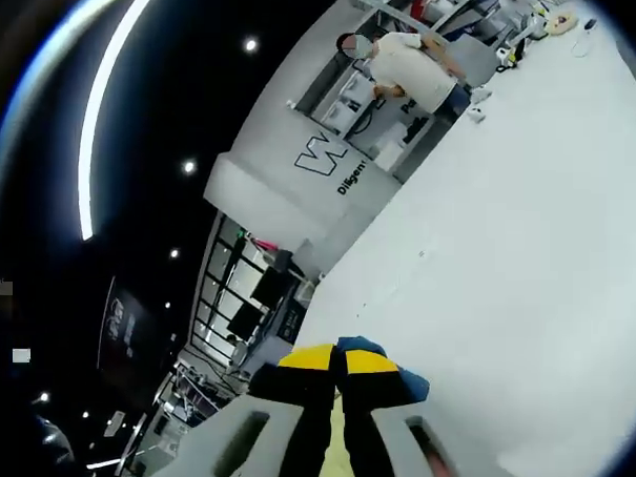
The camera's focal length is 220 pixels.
Looking through the camera, the surface at (223, 196) is about 279 cm away.
Between the surface at (200, 154) and the surface at (503, 111), the more distant from the lens is the surface at (200, 154).
The distance between the camera and the surface at (333, 139) comes out to 248 cm.
